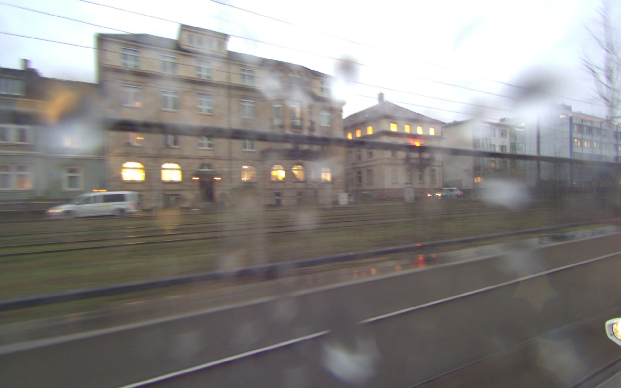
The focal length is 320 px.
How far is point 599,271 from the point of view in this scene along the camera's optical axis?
430 cm

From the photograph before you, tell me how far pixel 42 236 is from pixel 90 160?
26819 millimetres

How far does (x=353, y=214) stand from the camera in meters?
13.2

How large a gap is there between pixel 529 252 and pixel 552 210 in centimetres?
120

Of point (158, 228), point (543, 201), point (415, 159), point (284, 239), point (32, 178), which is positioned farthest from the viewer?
point (415, 159)

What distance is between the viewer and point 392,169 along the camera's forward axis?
162ft

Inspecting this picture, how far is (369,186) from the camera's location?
51.0 m

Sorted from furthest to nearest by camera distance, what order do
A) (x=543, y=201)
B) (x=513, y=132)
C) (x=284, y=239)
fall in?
(x=513, y=132) > (x=284, y=239) > (x=543, y=201)

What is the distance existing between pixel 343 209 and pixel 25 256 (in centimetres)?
1327

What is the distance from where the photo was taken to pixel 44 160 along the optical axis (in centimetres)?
2843

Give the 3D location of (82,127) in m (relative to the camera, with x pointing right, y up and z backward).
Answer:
(-21.71, 6.23, -30.09)

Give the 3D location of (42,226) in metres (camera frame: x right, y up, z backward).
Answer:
(-8.94, -0.96, -10.52)

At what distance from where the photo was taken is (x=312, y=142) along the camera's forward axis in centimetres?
4149

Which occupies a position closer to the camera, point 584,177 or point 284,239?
point 584,177

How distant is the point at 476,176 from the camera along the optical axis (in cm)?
328

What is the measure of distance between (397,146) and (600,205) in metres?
46.0

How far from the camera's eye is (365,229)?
7.60m

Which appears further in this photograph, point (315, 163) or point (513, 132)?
point (513, 132)

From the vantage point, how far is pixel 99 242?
698 cm

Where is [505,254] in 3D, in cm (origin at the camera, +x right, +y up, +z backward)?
(194, -56, -321)

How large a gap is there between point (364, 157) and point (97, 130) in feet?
118

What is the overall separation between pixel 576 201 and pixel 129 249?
23.5ft

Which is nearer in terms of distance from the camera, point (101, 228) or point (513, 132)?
point (101, 228)
